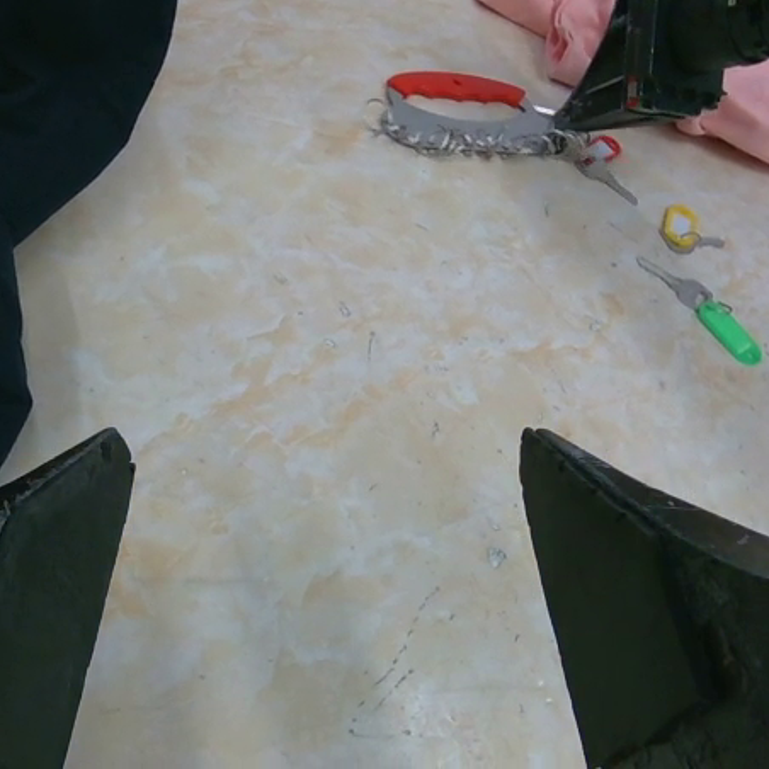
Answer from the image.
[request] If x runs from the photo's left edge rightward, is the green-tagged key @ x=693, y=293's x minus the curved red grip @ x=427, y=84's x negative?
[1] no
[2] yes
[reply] 1
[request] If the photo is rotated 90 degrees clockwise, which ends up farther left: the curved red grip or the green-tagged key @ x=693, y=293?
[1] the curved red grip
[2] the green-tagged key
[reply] 2
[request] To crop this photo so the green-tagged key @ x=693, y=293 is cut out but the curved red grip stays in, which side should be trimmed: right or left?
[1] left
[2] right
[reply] 2
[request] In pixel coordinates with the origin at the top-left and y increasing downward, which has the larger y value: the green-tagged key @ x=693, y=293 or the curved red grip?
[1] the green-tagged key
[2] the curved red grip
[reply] 1
